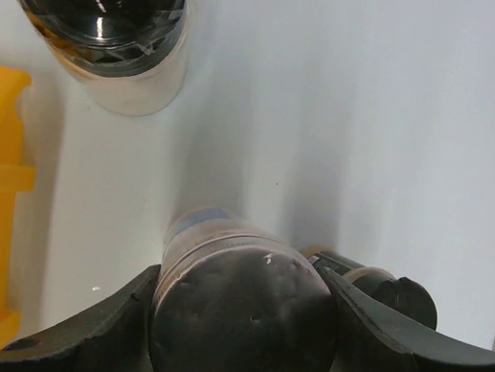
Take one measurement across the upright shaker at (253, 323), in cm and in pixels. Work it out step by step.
Actual size: about 5.4 cm
Edge pixels: (153, 303), (334, 339)
Size in the image = sqrt((334 - 153)^2 + (339 - 303)^2) = 185 px
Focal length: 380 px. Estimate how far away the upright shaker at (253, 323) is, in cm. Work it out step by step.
Depth = focal length * actual size / size in the image = 380 * 5.4 / 185 = 11.1 cm
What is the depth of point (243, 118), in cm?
24.8
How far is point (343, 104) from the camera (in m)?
0.260
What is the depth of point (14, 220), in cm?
23.0
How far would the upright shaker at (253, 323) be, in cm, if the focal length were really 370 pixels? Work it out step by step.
Depth = focal length * actual size / size in the image = 370 * 5.4 / 185 = 10.8 cm
